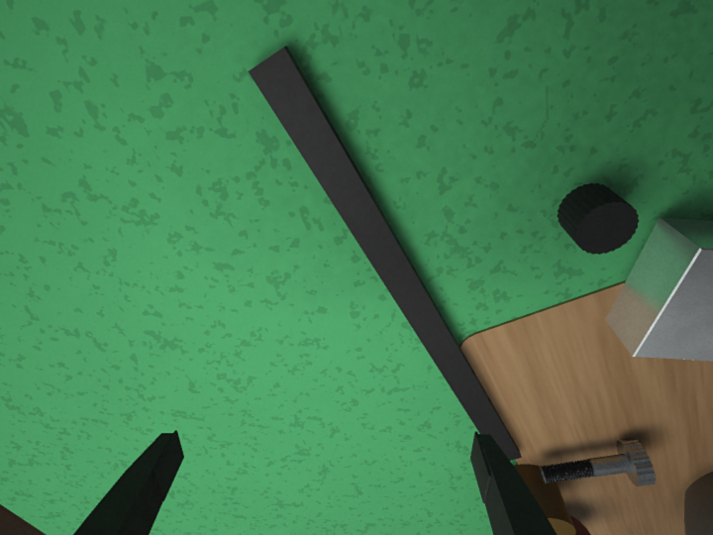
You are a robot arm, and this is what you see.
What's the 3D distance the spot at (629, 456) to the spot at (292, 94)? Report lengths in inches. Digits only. 10.0
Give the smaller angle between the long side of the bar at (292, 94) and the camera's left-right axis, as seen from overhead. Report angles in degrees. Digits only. 61
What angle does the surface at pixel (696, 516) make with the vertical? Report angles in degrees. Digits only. 27
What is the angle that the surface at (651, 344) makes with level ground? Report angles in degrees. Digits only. 0
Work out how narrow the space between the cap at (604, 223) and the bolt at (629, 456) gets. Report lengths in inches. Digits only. 5.6
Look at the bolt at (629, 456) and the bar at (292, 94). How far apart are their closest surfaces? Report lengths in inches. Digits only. 0.4
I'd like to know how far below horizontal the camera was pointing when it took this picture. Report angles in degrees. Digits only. 56
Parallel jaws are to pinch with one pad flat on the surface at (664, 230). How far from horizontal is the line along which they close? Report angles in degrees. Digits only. 0
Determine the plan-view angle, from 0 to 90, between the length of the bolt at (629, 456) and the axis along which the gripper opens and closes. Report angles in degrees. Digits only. 18
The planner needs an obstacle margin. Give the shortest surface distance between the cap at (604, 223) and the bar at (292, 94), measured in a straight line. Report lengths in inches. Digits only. 2.3
